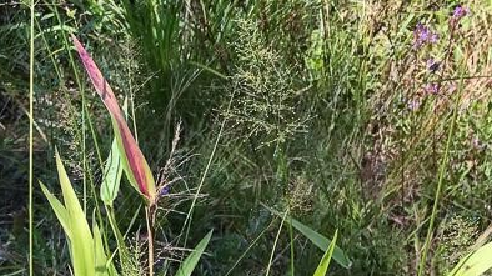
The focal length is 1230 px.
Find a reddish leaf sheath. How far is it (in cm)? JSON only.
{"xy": [121, 125], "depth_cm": 96.9}
